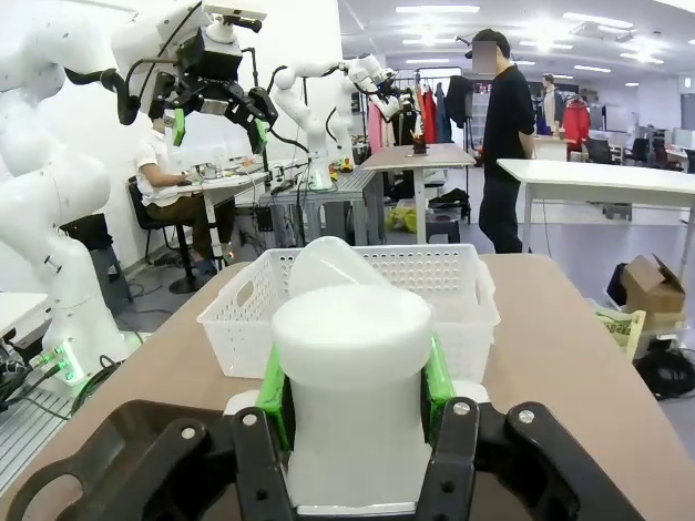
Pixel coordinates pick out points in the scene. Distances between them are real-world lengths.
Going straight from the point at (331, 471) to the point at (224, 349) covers 0.3 meters.
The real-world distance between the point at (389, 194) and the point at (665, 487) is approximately 3.9 meters.
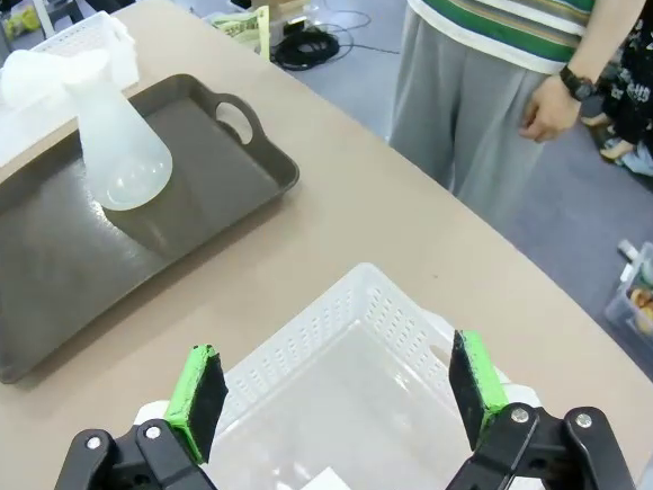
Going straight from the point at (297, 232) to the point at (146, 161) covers 0.2 meters.
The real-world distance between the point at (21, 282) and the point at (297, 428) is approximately 0.3 meters.
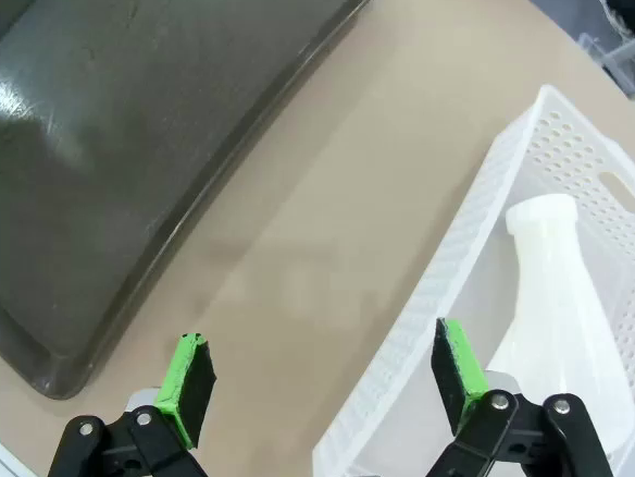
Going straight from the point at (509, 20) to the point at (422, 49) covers 0.1 meters.
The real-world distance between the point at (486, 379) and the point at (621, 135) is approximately 0.4 meters.
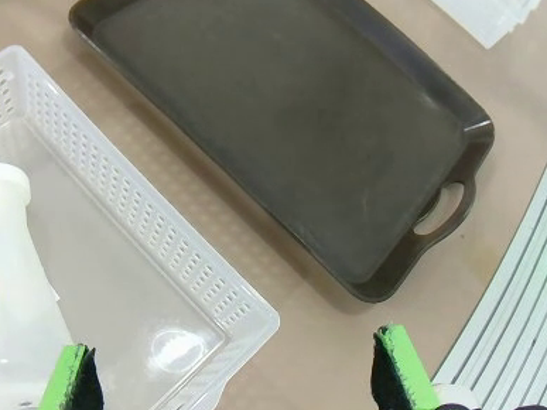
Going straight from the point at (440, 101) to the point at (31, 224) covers 0.4 meters.
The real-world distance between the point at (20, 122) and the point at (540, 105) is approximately 0.6 meters.
